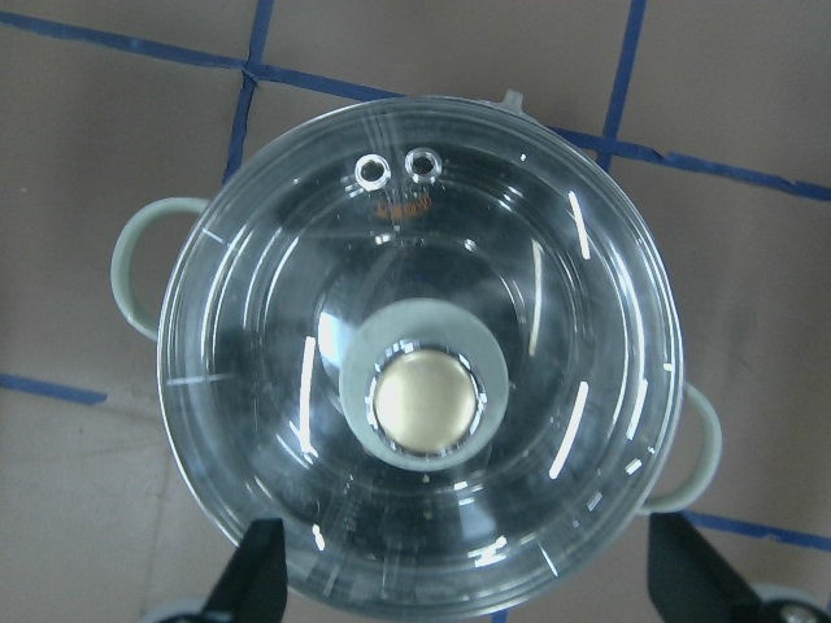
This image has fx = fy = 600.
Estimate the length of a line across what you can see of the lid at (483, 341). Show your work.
Physical size ~ 23.6 cm
Edge pixels: (168, 425), (669, 293)
Size in pixels = sqrt((669 - 168)**2 + (425 - 293)**2) = 518 px
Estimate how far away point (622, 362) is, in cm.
29.2
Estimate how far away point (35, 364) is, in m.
0.41
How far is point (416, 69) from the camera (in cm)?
39.9
